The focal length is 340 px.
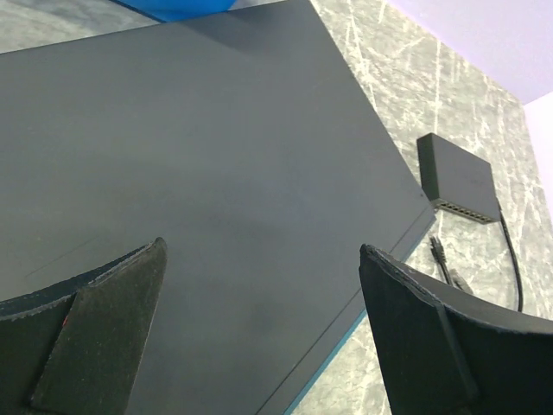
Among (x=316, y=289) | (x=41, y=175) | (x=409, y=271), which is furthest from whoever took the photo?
(x=316, y=289)

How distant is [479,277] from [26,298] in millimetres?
549

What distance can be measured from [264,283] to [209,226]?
0.190 ft

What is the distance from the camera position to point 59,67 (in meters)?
0.208

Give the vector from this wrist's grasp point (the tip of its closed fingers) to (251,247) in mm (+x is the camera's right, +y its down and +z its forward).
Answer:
(-11, 10, 101)

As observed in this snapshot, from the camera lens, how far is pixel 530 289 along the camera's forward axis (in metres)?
0.566

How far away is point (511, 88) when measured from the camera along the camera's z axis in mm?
755

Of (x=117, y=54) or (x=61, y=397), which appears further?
(x=117, y=54)

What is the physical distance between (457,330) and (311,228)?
21.6cm

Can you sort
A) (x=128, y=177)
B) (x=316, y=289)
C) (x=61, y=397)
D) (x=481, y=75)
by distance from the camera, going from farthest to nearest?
(x=481, y=75) → (x=316, y=289) → (x=128, y=177) → (x=61, y=397)

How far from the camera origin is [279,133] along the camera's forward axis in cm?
29.4

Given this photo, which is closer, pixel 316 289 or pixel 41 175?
pixel 41 175

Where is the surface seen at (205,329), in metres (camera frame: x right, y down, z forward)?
(-0.045, 0.077, 0.216)

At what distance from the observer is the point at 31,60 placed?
201 millimetres

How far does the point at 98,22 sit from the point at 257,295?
0.838 ft

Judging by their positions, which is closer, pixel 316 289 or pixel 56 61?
pixel 56 61

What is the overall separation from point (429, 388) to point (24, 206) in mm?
205

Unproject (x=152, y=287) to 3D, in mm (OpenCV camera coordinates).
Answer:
(-49, 31, 135)

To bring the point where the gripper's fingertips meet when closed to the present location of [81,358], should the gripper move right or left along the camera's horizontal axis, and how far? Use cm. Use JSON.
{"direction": "left", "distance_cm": 4.4}

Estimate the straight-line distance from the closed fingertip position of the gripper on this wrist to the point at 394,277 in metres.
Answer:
0.061

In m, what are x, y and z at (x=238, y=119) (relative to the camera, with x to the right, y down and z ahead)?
(-0.029, -0.073, 0.274)

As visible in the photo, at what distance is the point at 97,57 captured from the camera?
223 mm

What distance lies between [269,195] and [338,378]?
184 millimetres

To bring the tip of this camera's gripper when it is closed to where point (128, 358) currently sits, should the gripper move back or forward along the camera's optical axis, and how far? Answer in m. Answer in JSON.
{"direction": "back", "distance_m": 0.036}

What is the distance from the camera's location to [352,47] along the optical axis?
46.6cm

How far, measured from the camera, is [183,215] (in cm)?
22.9

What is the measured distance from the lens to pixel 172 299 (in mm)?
211
